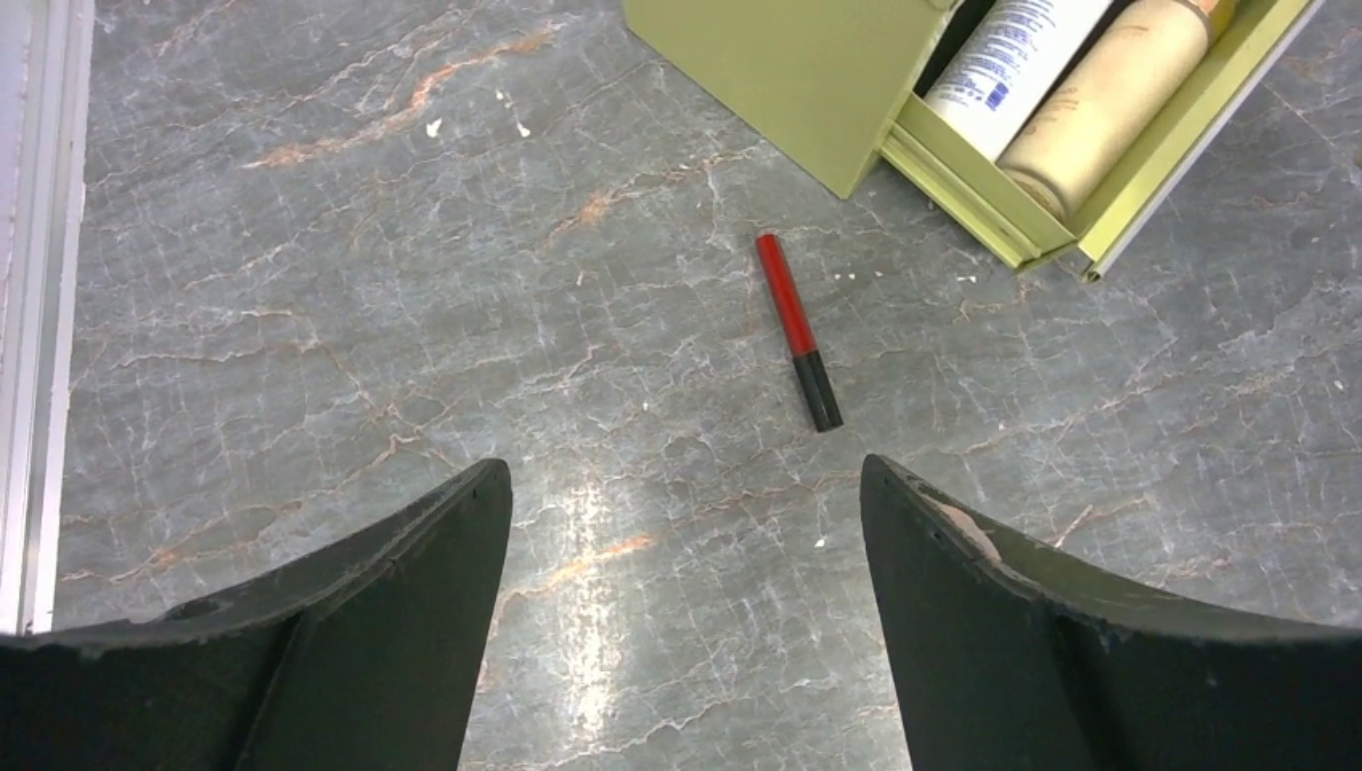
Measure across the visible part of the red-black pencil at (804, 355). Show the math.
Real size ≈ 10.0 cm
Opposite edges: (764, 233), (829, 428)
Size in pixels = √((829 - 764)² + (428 - 233)²) = 206 px
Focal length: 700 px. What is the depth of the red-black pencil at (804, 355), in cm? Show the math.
Depth = focal length · real size / size in pixels = 700 · 10.0 / 206 = 34.0 cm
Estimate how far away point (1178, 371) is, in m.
0.341
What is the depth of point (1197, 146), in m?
0.290
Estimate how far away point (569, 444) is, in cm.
33.9
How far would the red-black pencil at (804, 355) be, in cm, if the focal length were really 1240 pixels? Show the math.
Depth = focal length · real size / size in pixels = 1240 · 10.0 / 206 = 60.2 cm
